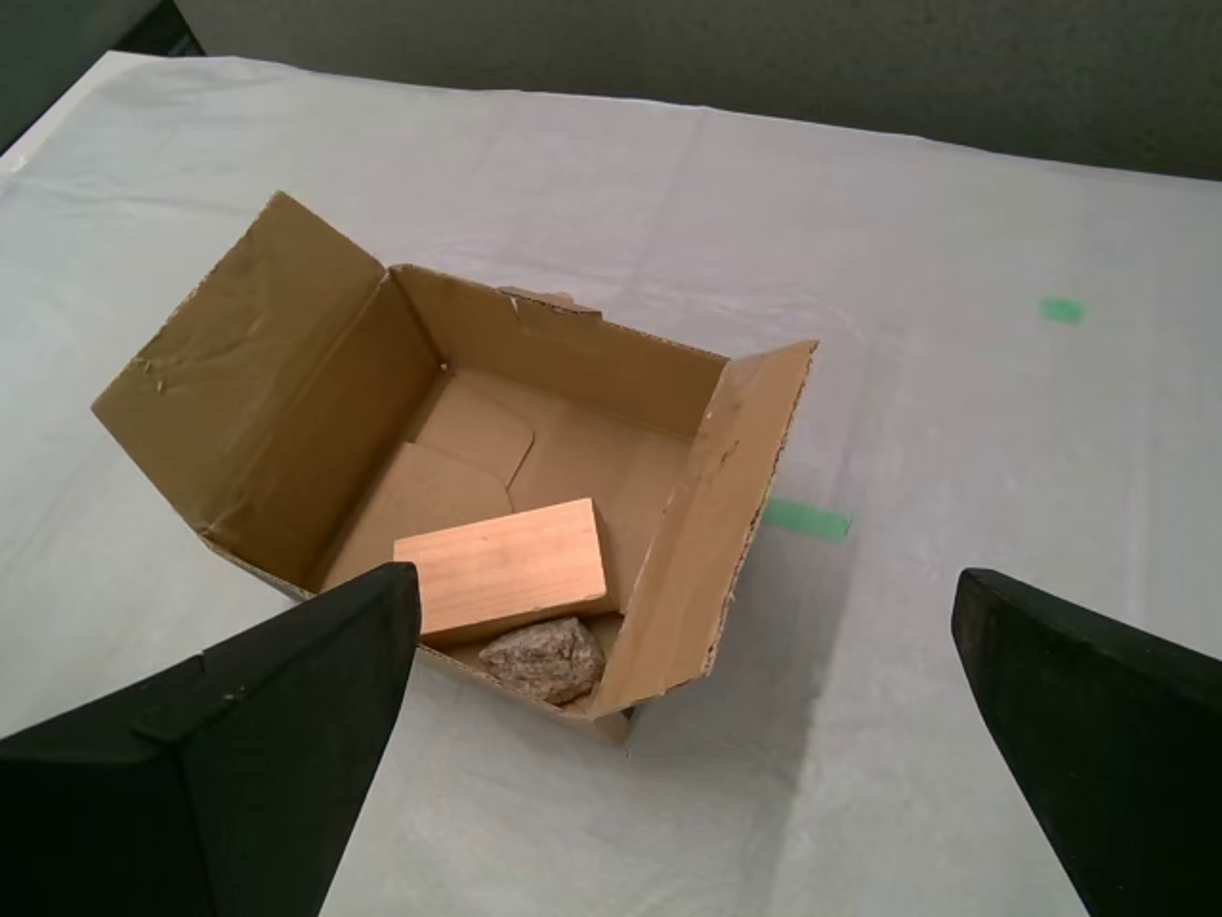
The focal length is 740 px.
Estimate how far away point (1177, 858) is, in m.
0.069
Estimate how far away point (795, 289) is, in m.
0.554
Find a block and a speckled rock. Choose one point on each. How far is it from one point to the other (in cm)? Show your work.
Block: pixel (503, 574), depth ≈ 42.1 cm
Speckled rock: pixel (548, 660), depth ≈ 40.8 cm
Difference across the image ≈ 5.3 cm
Depth difference = 42.1 - 40.8 = 1.3 cm
Straight-line distance = √(difference across the image² + depth difference²) = √(5.3² + 1.3²) = 5.5 cm
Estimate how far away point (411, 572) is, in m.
0.104
